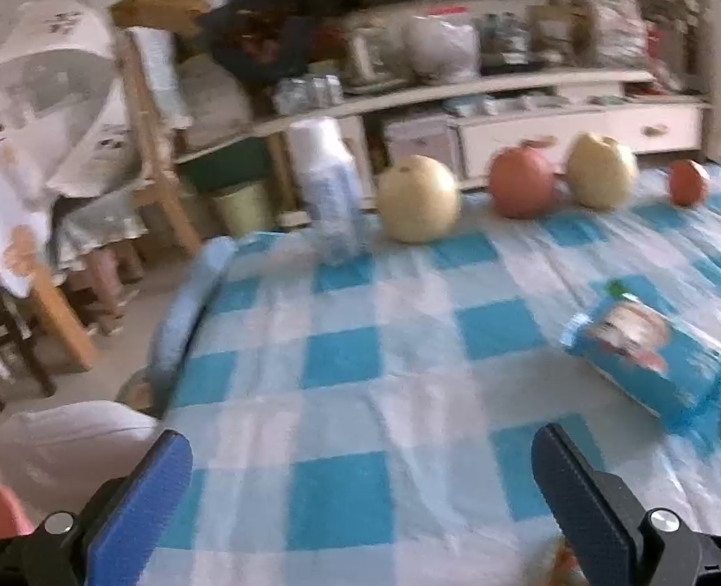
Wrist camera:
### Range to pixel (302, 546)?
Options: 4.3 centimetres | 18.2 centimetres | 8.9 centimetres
18.2 centimetres

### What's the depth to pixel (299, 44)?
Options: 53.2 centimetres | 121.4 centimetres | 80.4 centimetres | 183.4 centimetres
121.4 centimetres

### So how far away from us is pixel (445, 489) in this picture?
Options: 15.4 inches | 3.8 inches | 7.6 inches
7.6 inches

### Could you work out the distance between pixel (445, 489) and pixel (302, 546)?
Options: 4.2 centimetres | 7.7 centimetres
7.7 centimetres

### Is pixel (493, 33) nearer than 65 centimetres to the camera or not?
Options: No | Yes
No

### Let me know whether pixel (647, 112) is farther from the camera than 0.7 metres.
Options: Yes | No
Yes

